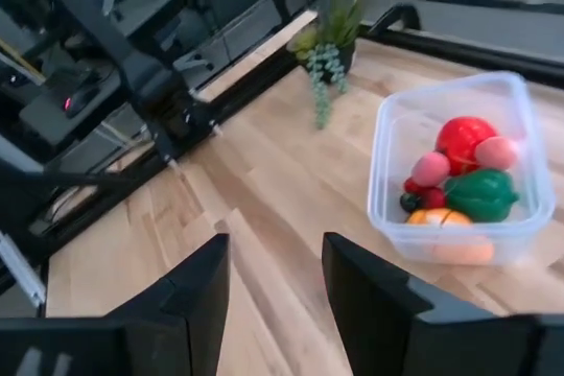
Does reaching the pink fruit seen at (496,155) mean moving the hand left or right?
Right
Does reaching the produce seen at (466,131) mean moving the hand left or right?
Right
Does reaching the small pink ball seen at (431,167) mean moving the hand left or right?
Right
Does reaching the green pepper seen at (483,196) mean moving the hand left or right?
Right
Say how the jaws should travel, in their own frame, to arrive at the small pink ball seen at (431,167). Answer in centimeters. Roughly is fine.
Right by 17 centimeters; down by 4 centimeters; forward by 22 centimeters
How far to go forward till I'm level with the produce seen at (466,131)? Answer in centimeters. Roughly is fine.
23 centimeters
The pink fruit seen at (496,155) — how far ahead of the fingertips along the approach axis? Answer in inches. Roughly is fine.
7 inches
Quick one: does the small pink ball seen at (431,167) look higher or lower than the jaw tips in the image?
Higher
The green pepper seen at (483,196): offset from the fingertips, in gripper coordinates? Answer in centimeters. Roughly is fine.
Right by 19 centimeters; down by 5 centimeters; forward by 18 centimeters
